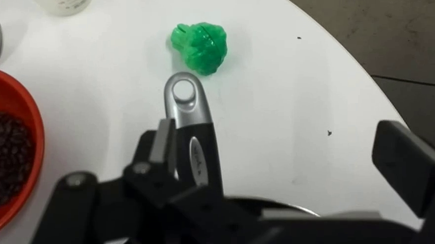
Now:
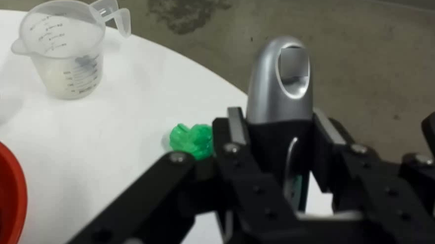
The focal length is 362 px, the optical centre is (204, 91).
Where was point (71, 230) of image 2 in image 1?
[95, 139]
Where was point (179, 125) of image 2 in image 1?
[179, 26]
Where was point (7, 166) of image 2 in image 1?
[20, 95]
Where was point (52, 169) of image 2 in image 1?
[67, 87]
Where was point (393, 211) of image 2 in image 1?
on the gripper
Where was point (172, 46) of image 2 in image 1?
out of view
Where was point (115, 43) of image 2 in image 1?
out of view
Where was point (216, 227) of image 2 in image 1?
[226, 122]
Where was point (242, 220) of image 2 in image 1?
on the gripper
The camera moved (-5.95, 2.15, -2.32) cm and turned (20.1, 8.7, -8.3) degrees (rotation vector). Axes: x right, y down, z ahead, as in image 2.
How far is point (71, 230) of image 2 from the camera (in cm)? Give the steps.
In image 1: (95, 139)
Lens distortion: small
With the camera's turn undone = (95, 139) rotated by (-20.1, -8.7, 8.3) degrees = (-3, 264)
Shift in x = -3 − 71 = -74 px
Pixels from centre = -3 − 204 = -207 px
Depth = (focal length × move right − pixels from centre × move ahead) / shift = (362 × (-5.95) − (-207) × (-2.32)) / (-74) = (-2153.9 − 480.24) / (-74) = -2634.14 / (-74) = 35.6 cm
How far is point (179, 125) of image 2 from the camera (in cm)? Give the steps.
In image 1: (179, 26)
Lens distortion: small
With the camera's turn undone = (179, 26) rotated by (-20.1, -8.7, 8.3) degrees = (123, 147)
Shift in x = 123 − 179 = -56 px
Pixels from centre = 123 − 204 = -81 px
Depth = (focal length × move right − pixels from centre × move ahead) / shift = (362 × (-5.95) − (-81) × (-2.32)) / (-56) = (-2153.9 − 187.92) / (-56) = -2341.82 / (-56) = 41.8 cm
